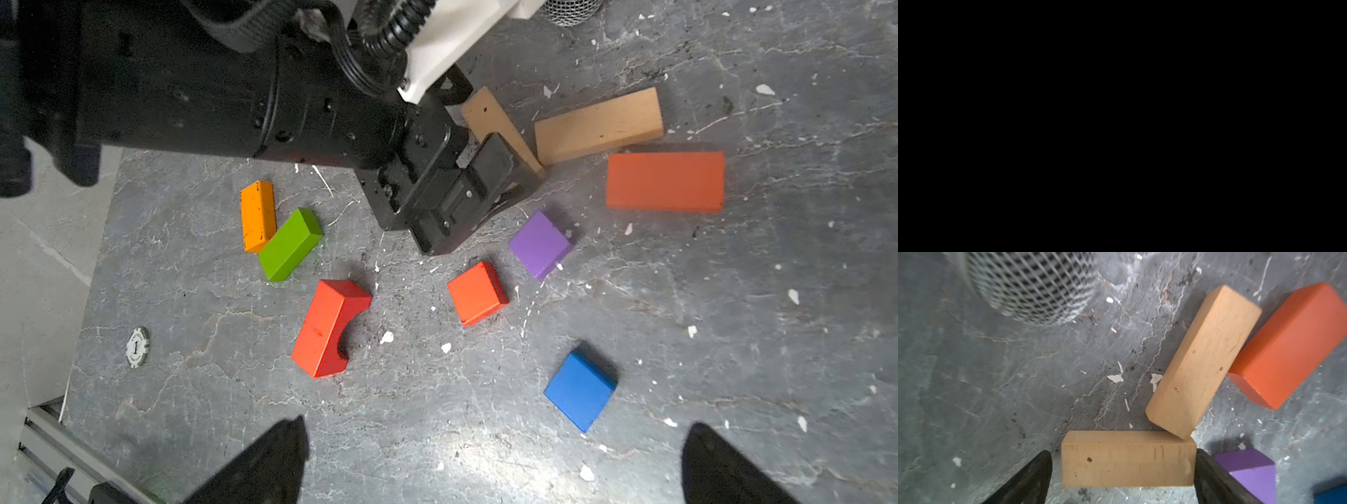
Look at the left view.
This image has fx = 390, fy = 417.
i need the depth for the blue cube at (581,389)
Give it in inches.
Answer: Roughly 8.5 inches from the viewpoint.
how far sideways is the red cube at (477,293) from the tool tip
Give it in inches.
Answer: From here, 0.3 inches to the left.
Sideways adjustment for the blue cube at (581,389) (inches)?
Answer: Just about 2.0 inches to the right.
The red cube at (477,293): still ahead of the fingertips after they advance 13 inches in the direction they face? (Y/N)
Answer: N
